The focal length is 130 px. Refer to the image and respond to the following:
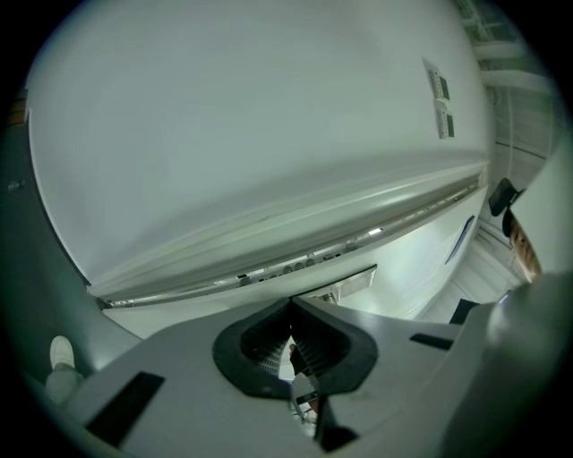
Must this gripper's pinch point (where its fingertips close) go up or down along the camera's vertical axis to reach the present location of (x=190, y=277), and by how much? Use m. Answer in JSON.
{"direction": "down", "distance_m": 0.046}

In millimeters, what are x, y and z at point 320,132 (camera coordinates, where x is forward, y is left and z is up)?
(179, -50, 149)

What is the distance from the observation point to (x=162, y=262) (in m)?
0.209

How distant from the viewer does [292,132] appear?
0.174 m

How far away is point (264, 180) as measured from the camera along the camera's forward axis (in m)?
0.198

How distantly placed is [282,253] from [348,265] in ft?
0.476

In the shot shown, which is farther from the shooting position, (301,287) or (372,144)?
(301,287)

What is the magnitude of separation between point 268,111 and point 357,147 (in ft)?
0.509

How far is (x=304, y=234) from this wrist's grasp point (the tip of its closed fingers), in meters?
0.138

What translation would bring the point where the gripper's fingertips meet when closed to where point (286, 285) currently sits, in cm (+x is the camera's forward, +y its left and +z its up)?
(14.9, 1.1, -5.9)

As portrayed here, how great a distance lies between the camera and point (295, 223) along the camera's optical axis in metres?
0.223

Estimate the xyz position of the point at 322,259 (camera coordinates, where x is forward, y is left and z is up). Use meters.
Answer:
(0.252, -0.068, -0.058)

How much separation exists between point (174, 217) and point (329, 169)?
274 mm

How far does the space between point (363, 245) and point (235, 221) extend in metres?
0.248

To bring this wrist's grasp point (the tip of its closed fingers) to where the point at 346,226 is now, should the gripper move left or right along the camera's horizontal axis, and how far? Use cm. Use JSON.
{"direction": "right", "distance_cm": 10.3}

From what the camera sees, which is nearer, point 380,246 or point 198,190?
point 198,190

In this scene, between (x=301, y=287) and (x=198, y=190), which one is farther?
(x=301, y=287)

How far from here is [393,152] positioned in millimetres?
207

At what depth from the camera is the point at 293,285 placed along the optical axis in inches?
10.35

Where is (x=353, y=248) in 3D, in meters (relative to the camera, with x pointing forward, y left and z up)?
(0.256, -0.132, -0.037)

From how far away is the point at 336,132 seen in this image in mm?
182

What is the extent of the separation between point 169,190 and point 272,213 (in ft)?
0.573

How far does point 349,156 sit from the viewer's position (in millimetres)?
202

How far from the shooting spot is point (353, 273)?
285 mm

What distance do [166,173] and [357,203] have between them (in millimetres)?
324
